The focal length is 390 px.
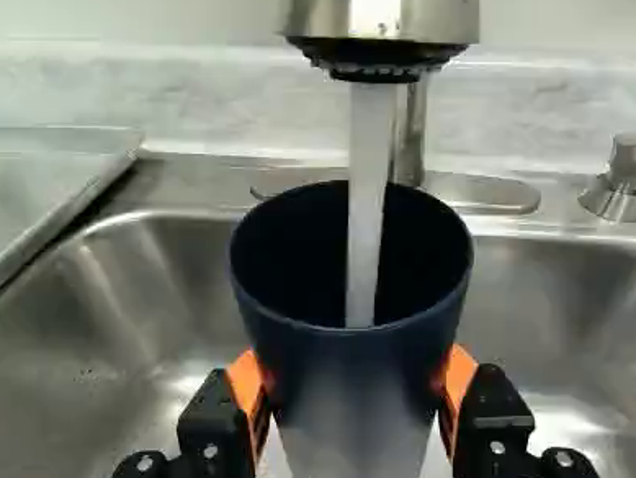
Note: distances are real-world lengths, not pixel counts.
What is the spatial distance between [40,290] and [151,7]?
289mm

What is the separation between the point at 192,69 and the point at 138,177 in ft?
0.397

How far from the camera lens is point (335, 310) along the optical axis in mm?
164

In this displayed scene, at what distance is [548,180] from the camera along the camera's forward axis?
0.365 m

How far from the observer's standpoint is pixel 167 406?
0.412m

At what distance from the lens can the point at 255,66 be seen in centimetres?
41.0

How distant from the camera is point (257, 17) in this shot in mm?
406

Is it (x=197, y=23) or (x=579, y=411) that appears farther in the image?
(x=197, y=23)

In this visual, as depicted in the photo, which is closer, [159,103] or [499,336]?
[499,336]

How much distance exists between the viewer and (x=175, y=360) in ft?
1.408

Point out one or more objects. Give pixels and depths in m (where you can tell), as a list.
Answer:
- soap dispenser knob (630, 179): 0.305 m
- dark blue cup (349, 380)

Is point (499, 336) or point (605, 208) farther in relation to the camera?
point (499, 336)

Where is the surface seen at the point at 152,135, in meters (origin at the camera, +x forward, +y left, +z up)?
(0.466, 0.182, 0.112)

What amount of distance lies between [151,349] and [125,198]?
0.508 ft

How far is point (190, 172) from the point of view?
42.0 cm

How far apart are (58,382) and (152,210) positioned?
0.161m

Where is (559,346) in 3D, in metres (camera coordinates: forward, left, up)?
(0.345, -0.231, -0.103)

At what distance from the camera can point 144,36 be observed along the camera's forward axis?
0.437m
